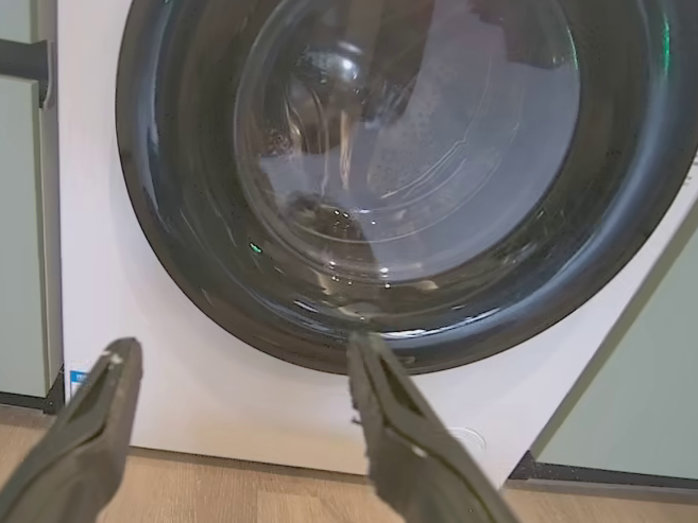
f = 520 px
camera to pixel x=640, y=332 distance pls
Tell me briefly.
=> The z-distance from the camera to pixel x=640, y=332 is 65.3 cm.
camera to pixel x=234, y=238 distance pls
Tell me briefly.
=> The z-distance from the camera to pixel x=234, y=238 is 48.4 cm.
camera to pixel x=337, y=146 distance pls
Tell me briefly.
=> The z-distance from the camera to pixel x=337, y=146 is 48.9 cm.
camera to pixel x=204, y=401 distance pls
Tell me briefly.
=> The z-distance from the camera to pixel x=204, y=401 is 59.7 cm.
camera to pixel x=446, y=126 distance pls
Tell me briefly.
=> The z-distance from the camera to pixel x=446, y=126 is 49.4 cm.
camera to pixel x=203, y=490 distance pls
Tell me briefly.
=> The z-distance from the camera to pixel x=203, y=490 is 63.6 cm.
